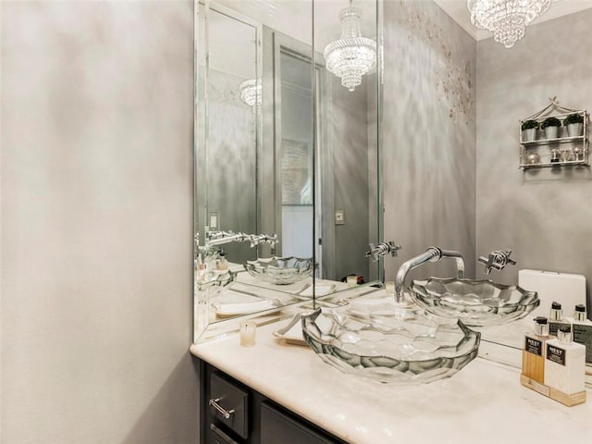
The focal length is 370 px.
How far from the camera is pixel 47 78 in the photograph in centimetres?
93

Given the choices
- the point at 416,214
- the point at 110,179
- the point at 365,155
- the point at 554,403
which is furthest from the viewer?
the point at 365,155

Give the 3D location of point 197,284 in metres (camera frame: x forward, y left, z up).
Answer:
(1.26, 0.33, -0.21)

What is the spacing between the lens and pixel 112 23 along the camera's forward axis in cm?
104

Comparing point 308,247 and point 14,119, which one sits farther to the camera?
point 308,247

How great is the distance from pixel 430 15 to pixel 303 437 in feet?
4.89

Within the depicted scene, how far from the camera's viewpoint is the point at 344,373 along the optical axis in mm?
945

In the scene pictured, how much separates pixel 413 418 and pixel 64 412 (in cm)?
89

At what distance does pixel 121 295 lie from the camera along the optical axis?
1080 mm

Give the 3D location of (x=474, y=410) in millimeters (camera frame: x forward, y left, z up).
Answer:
(827, -398, -419)

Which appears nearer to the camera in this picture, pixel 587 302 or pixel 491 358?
pixel 587 302

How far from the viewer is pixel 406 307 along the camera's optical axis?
1322 mm

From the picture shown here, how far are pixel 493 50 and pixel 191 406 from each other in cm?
146

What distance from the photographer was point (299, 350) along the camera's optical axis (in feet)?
3.91

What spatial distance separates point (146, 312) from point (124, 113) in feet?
1.95

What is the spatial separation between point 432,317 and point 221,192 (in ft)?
2.79

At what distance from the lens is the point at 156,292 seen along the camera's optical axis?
1159 millimetres

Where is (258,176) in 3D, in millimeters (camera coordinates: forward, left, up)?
(1543, 156, 190)

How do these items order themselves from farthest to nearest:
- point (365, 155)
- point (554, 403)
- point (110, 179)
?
point (365, 155) → point (110, 179) → point (554, 403)

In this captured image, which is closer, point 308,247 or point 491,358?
point 491,358

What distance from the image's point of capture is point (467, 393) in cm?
90

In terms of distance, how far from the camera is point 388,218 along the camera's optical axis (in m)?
1.73

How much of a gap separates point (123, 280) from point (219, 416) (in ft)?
1.70
